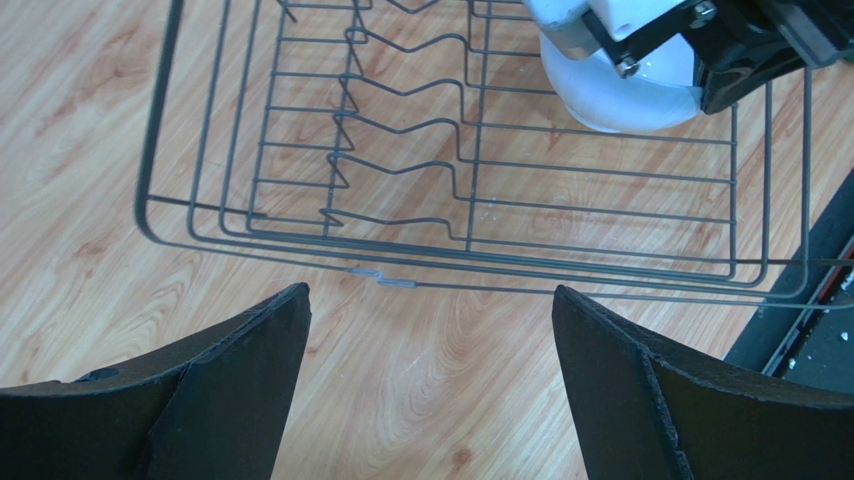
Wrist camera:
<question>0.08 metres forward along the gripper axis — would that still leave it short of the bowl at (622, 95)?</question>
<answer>Yes</answer>
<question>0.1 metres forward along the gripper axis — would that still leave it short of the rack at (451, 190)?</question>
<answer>Yes</answer>
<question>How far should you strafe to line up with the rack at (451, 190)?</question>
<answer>Roughly 1.4 centimetres to the right.</answer>
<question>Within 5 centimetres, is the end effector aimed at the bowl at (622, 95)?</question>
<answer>No</answer>
